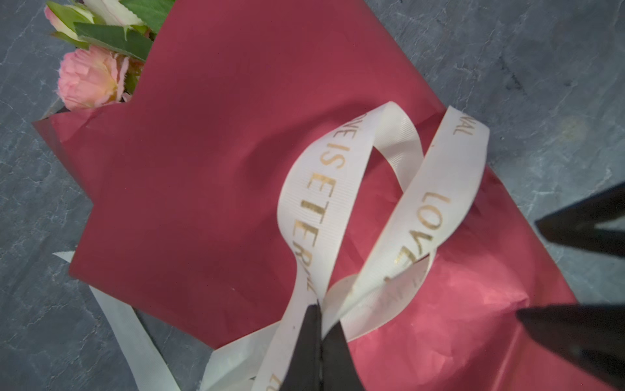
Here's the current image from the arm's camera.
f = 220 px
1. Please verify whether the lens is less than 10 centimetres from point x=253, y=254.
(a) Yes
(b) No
(b)
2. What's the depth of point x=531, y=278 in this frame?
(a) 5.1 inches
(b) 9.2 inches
(a)
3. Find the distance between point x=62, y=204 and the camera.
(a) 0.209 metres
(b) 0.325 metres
(a)
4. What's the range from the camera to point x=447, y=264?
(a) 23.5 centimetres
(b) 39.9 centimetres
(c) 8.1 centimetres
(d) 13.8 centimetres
(d)
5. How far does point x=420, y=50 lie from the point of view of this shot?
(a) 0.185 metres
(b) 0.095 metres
(a)
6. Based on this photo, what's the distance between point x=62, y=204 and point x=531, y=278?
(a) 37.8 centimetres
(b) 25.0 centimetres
(a)
